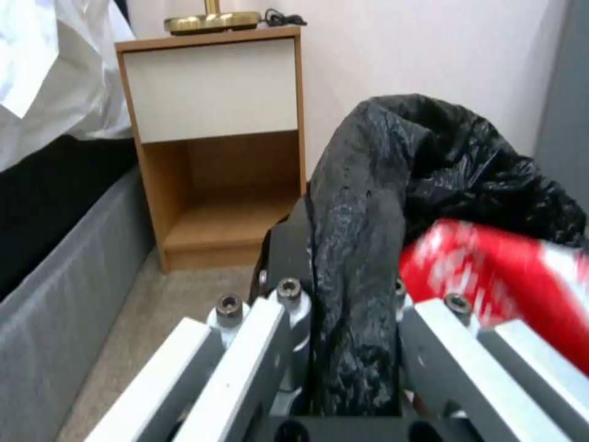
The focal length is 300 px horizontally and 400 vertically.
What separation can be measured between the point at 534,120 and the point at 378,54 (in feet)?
1.918

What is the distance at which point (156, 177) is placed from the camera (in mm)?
768

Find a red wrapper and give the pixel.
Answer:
[490,275]

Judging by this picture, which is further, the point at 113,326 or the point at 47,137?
the point at 113,326

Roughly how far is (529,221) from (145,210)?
90.4 cm

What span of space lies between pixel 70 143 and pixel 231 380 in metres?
0.740

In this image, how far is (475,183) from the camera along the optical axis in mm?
185

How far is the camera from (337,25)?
3.045 ft

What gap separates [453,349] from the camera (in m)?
0.071

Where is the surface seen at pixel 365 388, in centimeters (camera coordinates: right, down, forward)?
(2.0, 3.5, 8.4)

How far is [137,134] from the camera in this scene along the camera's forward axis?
69.5 centimetres

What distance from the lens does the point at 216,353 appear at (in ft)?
0.283

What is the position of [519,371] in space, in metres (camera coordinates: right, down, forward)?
(0.054, 0.027, 0.071)

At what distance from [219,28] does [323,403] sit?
70.5cm

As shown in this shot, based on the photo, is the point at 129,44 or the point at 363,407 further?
the point at 129,44

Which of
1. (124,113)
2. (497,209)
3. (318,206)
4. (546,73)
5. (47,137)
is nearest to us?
(318,206)

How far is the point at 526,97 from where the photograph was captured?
1005mm

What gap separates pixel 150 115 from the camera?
680mm
